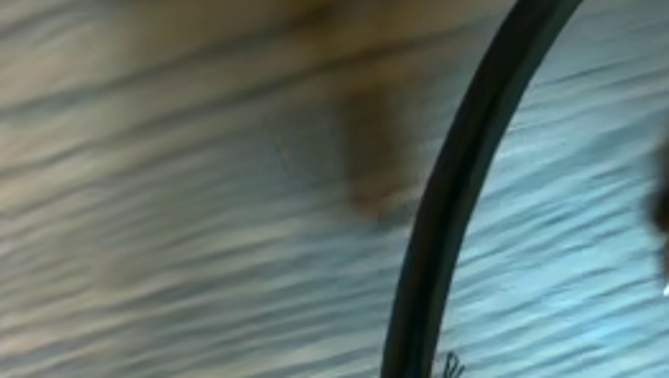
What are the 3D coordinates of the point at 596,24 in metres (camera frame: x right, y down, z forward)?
(0.031, -0.020, 0.095)

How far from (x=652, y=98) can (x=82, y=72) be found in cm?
7.1

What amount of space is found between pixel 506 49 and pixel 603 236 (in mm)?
33

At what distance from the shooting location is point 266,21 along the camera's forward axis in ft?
0.33

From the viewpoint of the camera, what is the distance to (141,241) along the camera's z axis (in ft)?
0.39

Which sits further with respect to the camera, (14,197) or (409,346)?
(14,197)

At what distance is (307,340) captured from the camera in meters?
0.13

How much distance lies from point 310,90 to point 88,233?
3.9cm

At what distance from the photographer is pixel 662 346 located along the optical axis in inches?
4.76

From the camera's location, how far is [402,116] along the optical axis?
0.10m

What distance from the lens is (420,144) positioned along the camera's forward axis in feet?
0.35

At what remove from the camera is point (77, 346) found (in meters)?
0.13

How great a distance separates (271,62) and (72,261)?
44 millimetres

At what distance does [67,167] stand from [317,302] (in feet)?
0.13

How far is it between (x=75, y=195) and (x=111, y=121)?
0.044ft

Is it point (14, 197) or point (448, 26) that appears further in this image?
point (14, 197)

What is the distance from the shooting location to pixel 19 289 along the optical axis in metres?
0.13

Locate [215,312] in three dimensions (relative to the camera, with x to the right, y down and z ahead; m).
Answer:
(-0.017, 0.018, 0.125)

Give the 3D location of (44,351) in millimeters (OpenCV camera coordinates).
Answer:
(-44, 25, 133)

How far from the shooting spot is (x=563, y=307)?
119mm
